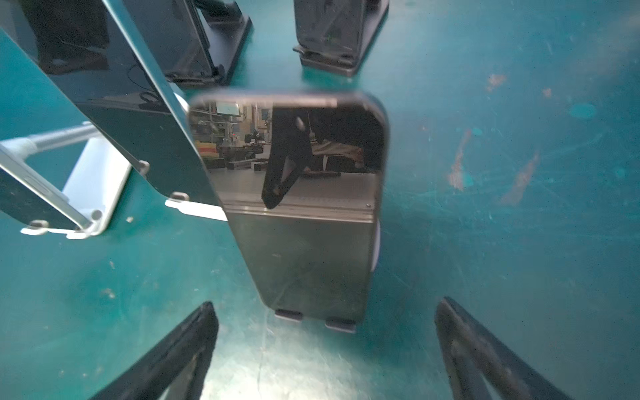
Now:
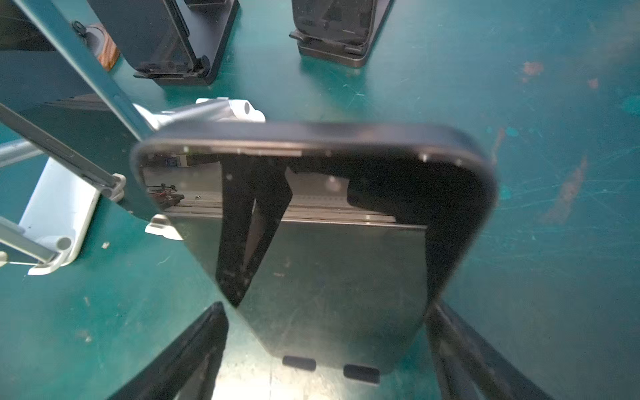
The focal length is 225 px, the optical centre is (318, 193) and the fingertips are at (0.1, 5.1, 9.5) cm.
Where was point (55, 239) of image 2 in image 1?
[89, 211]
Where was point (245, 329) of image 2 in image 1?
[247, 289]
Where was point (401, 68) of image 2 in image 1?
[387, 78]
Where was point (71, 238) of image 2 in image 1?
[102, 211]
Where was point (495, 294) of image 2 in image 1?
[456, 262]
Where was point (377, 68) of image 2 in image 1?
[366, 77]
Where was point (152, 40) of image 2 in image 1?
[176, 52]
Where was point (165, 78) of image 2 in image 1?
[187, 82]
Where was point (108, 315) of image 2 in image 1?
[129, 277]
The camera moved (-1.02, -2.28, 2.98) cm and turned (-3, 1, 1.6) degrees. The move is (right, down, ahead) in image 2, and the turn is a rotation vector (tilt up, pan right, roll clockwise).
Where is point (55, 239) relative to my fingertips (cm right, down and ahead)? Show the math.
In image 1: (89, 211)
Lens distortion: small
With the camera's turn undone = (89, 211) rotated by (3, -1, -1.6) degrees = (82, 206)
Parallax in y = 206 − 239 = -33 px
Pixels from centre = 206 − 193 = 13 px
Depth = (focal length × move down − pixels from centre × move ahead) / parallax = (225 × (-2.28) − 13 × 2.98) / (-33) = (-513 − 38.74) / (-33) = -551.74 / (-33) = 16.7 cm
Right of the camera ≈ -19.6 cm
Down from the camera ≈ 3.2 cm
From the fingertips = (right, down, depth) − fingertips = (-19.6, 3.2, 16.7) − (0.1, 5.1, 9.5) = (-19.7, -1.9, 7.2) cm
Between the fingers? no
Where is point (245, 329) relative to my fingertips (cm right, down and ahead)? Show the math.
In image 1: (247, 289)
Lens distortion: small
With the camera's turn undone = (247, 289) rotated by (3, -1, -1.6) degrees = (247, 278)
Parallax in y = 278 − 329 = -51 px
Pixels from centre = 278 − 193 = 85 px
Depth = (focal length × move down − pixels from centre × move ahead) / parallax = (225 × (-2.28) − 85 × 2.98) / (-51) = (-513 − 253.3) / (-51) = -766.3 / (-51) = 15.0 cm
Right of the camera ≈ -4.9 cm
Down from the camera ≈ 8.5 cm
From the fingertips = (right, down, depth) − fingertips = (-4.9, 8.5, 15.0) − (0.1, 5.1, 9.5) = (-5.0, 3.4, 5.5) cm
Between the fingers? no
